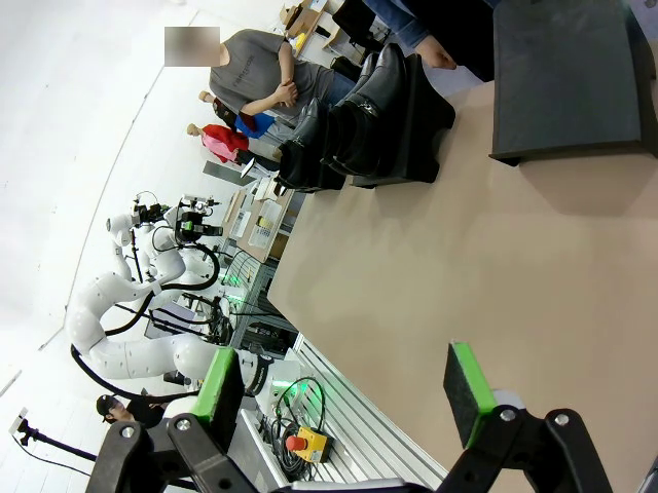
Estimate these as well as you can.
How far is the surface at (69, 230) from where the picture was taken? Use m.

2.947 meters

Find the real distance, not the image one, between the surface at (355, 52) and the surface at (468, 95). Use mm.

2944 millimeters

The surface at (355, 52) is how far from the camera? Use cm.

311.6 centimeters

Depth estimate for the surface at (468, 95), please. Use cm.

62.7 centimeters

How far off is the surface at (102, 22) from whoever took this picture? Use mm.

2684 millimeters

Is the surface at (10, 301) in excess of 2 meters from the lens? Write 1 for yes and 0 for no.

1

